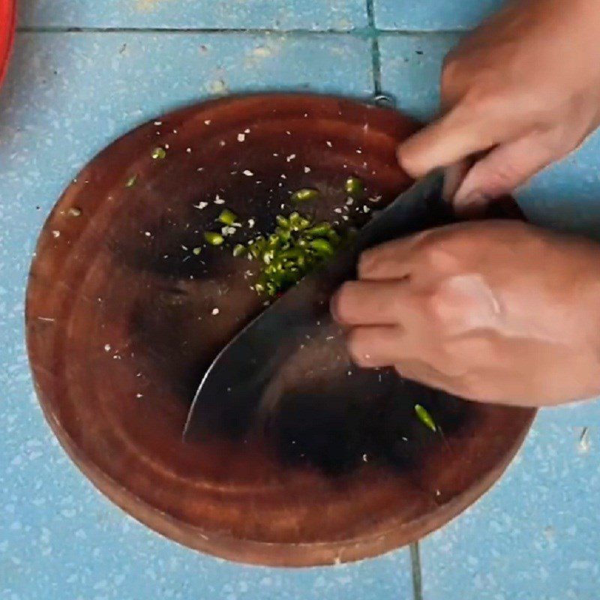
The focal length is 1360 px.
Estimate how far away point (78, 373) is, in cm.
77.2
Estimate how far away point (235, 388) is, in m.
0.766
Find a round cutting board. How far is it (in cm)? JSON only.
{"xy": [172, 331], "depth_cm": 78.3}
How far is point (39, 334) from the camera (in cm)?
77.8
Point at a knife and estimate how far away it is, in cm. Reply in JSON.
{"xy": [300, 319], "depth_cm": 78.1}
